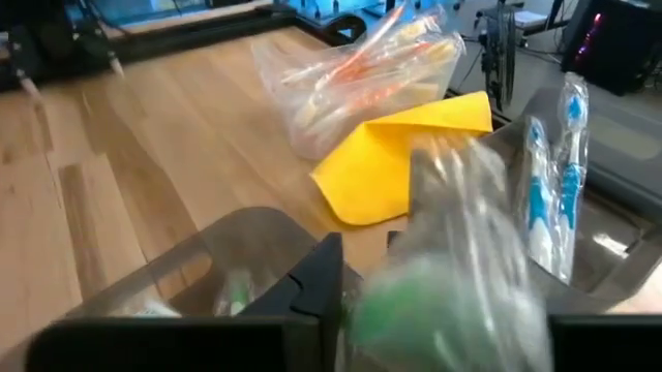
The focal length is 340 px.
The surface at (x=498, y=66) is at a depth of 69.3in.
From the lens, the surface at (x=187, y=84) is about 18.4in away.
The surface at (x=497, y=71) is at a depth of 69.5in.
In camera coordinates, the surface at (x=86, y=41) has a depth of 18.8in.
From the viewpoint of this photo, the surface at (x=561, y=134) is 10.9in away.
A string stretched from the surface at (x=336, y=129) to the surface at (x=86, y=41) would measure 16.3in.
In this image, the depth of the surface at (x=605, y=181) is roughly 11.8in.
